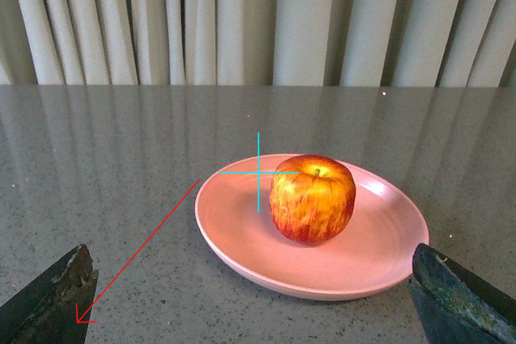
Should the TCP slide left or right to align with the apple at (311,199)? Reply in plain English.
Right!

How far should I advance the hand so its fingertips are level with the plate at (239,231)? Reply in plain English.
Approximately 0.190 metres.

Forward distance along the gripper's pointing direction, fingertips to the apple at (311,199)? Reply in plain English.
About 0.161 metres along the axis.

